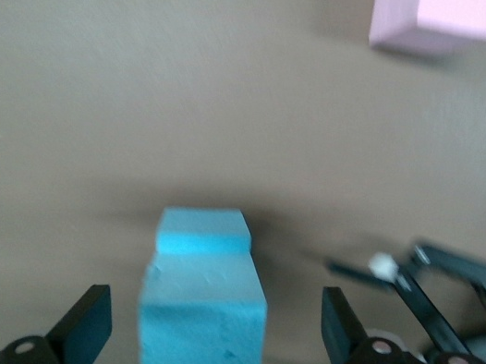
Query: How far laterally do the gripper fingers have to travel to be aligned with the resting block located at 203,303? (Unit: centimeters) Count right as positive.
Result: -0.5
